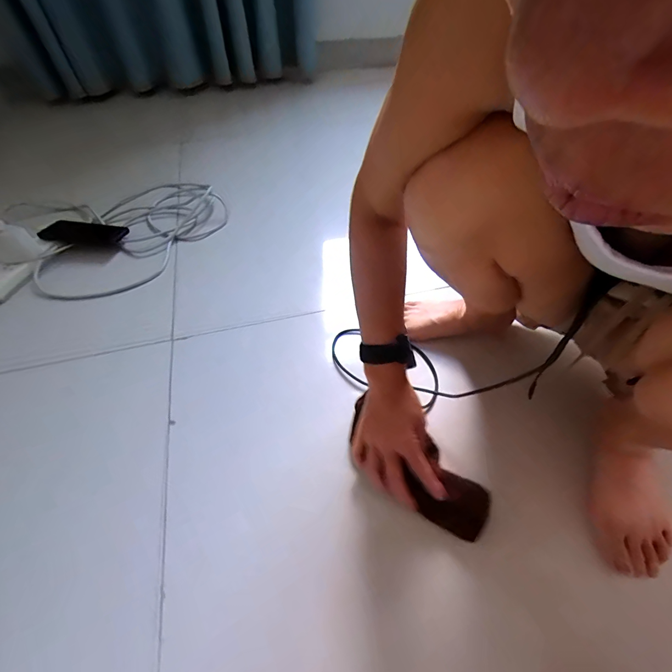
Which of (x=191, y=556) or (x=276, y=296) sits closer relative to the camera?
(x=191, y=556)

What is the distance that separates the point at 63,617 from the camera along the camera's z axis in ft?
1.647

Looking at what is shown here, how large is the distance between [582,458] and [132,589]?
71.5 centimetres

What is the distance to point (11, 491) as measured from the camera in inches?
21.32

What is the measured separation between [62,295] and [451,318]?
2.451 ft

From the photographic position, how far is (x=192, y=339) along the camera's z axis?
62.4 cm

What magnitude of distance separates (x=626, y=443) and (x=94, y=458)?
782mm

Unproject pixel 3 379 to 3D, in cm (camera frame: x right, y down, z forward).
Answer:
(-56.2, 7.3, 58.5)

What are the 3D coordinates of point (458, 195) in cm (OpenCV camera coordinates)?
(9.0, -10.4, 25.6)

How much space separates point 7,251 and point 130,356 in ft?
1.332

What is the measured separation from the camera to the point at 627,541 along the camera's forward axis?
414mm

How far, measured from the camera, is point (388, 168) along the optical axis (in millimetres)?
280

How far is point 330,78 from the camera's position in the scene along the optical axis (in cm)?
159.1

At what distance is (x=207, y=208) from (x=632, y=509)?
3.174 feet

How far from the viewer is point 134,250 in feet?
2.560

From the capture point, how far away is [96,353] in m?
0.611

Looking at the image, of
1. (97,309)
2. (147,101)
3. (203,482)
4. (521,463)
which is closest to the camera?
(521,463)

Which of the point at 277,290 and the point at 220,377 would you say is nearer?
the point at 220,377

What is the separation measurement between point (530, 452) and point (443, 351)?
0.685 ft

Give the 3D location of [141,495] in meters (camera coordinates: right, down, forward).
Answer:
(-0.323, 0.265, 0.577)

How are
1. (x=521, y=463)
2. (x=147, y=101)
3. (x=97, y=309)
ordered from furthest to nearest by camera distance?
(x=147, y=101), (x=97, y=309), (x=521, y=463)

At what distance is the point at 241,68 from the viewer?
4.547ft
